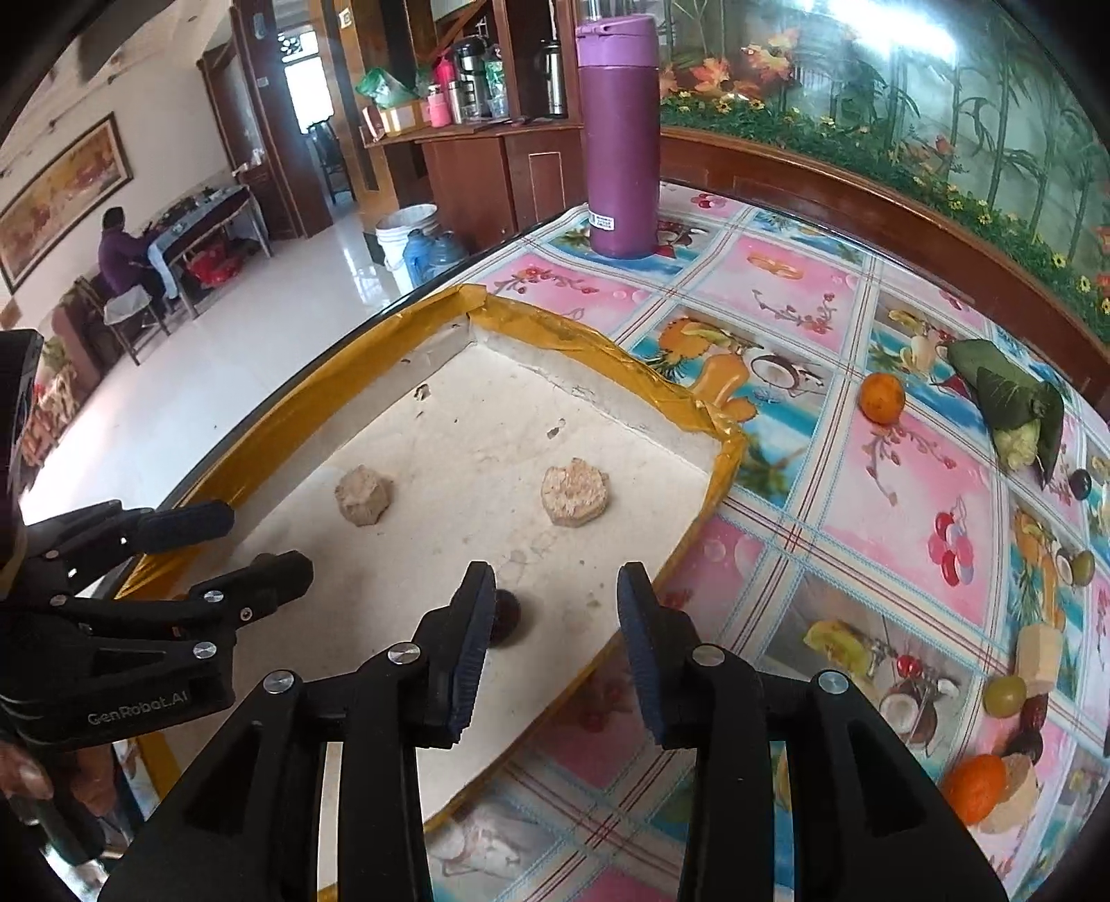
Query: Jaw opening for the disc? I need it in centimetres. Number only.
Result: 3.1
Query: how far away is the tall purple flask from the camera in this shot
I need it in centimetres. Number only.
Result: 25.4
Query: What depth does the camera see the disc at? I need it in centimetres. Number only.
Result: 17.9
